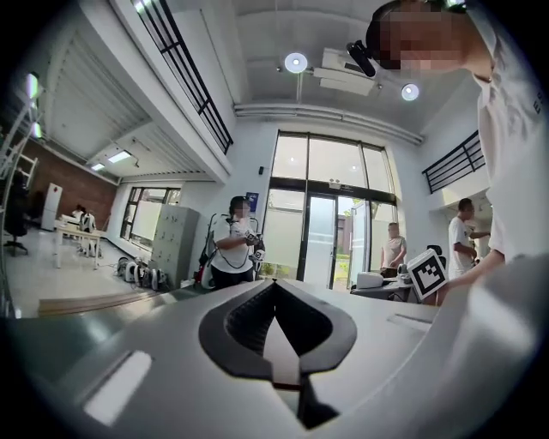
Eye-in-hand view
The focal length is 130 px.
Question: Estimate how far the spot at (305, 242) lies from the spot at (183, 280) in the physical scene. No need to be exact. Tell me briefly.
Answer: The distance is about 2.9 m.

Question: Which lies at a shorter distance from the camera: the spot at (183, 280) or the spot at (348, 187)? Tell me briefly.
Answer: It looks like the spot at (183, 280) is nearer.

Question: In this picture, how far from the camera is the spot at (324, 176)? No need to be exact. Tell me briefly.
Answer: The depth is 3.2 m.

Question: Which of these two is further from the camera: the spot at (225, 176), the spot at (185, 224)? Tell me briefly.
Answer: That would be the spot at (225, 176).

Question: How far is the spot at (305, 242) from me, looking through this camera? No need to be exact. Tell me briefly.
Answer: Looks like 2.8 m.

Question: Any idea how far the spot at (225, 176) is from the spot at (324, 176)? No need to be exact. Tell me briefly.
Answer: I get 2.5 m.

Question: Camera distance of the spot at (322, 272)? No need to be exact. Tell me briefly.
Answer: Somewhere near 2.7 m.

